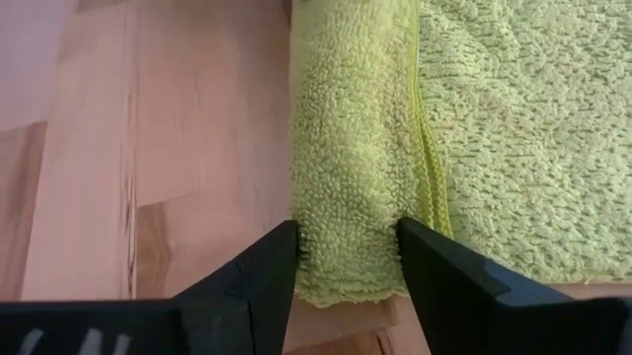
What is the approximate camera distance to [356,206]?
0.104 metres

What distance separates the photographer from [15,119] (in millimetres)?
145

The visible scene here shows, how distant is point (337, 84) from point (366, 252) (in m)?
0.059

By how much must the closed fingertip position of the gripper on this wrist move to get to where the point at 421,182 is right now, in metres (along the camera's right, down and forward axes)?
(0.025, -0.017, 0.001)

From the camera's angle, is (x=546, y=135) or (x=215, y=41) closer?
(x=546, y=135)

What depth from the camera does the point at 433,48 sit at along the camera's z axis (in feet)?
0.435

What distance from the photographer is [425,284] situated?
0.085 m

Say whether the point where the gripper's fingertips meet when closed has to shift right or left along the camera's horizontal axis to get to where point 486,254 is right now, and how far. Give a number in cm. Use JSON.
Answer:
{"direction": "right", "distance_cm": 4.5}

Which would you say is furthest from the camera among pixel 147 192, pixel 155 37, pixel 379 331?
pixel 155 37

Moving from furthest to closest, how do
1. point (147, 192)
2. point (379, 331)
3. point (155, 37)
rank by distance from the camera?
point (155, 37) → point (147, 192) → point (379, 331)

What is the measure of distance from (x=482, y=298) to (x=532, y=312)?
0.041ft

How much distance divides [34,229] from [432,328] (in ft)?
0.485

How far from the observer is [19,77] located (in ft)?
0.506

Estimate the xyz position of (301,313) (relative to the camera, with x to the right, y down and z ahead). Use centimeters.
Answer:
(-0.5, 4.3, 10.3)

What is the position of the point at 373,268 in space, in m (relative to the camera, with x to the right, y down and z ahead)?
(0.017, 0.028, 0.101)

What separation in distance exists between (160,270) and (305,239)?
54 mm

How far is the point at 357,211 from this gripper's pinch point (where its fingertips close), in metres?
0.010

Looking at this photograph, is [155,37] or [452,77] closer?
[452,77]

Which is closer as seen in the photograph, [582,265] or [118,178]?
[582,265]

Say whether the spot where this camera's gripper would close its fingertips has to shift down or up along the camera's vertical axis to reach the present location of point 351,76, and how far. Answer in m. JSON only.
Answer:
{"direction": "up", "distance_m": 0.056}

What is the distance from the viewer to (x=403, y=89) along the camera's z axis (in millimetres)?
119

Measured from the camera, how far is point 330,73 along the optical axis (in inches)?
4.55

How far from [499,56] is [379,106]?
6.1 cm

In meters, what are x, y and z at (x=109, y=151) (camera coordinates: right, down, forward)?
(-0.088, -0.012, 0.133)

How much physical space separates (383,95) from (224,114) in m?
0.065

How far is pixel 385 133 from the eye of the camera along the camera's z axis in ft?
0.373

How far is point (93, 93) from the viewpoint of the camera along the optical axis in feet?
0.478
